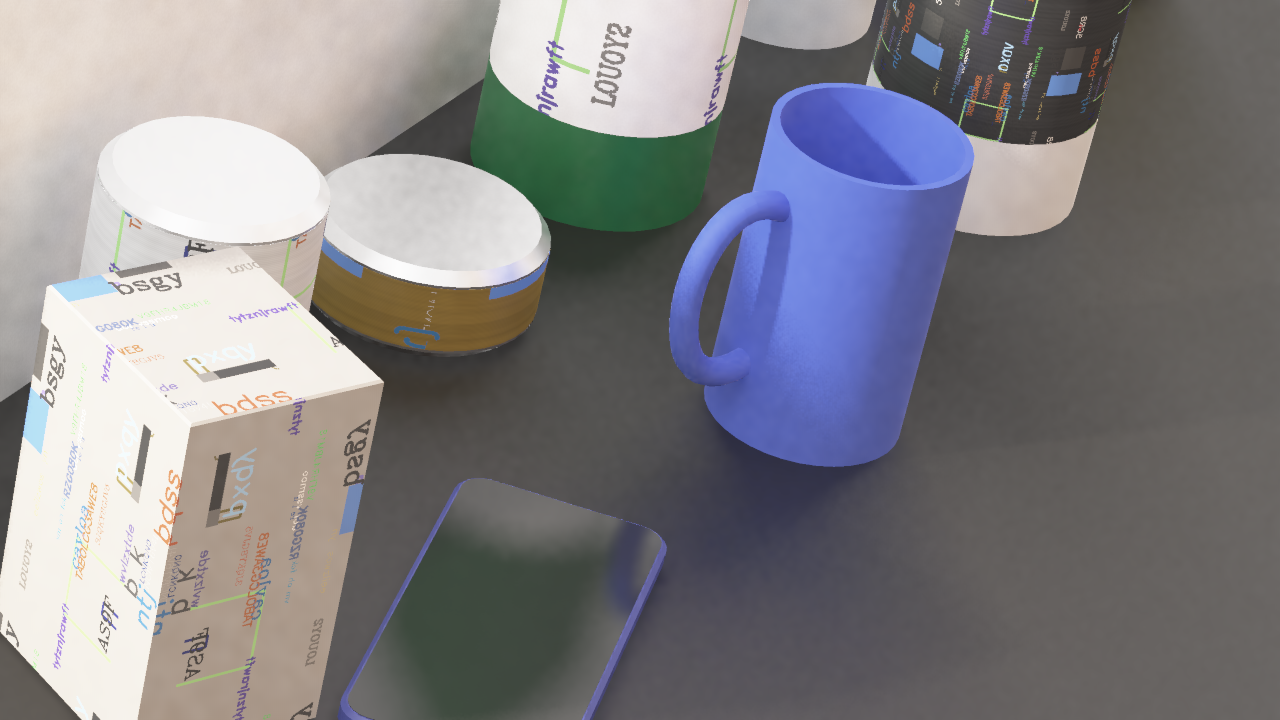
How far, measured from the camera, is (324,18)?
67.57 inches

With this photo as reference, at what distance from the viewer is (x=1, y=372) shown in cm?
160.7

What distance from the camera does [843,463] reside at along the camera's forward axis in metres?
1.684

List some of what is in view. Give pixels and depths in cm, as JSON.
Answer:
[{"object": "box", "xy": [185, 494], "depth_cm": 141.2}]

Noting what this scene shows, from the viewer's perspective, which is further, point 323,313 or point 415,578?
point 323,313

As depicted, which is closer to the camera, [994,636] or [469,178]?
[994,636]

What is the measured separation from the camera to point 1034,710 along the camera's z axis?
158.4cm

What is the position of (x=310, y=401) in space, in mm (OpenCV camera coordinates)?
(-95, 12, 1423)

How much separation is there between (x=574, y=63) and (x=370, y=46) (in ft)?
0.242

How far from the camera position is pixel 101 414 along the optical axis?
143.5cm

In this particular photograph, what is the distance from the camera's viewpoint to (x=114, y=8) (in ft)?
5.152

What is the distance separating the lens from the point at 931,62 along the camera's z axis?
181.4 cm

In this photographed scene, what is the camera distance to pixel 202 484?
141.4cm

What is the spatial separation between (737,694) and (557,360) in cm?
19.1

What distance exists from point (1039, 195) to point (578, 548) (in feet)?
1.058

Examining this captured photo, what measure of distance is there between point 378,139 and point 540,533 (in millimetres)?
254

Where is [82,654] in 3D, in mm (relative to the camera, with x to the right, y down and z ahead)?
(-166, 88, 1470)

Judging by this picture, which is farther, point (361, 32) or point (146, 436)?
point (361, 32)
